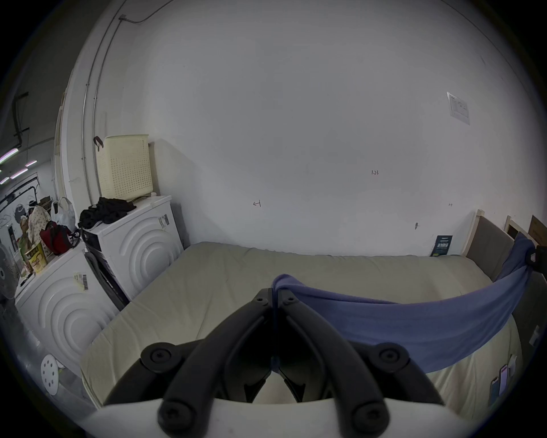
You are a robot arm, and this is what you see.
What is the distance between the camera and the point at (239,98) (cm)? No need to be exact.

~73 cm

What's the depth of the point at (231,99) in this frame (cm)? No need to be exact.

~74 cm

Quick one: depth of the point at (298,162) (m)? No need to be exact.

~0.79 m

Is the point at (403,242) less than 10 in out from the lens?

no

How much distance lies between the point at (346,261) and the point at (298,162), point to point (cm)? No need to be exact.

~58 cm

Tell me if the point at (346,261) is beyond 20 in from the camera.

yes

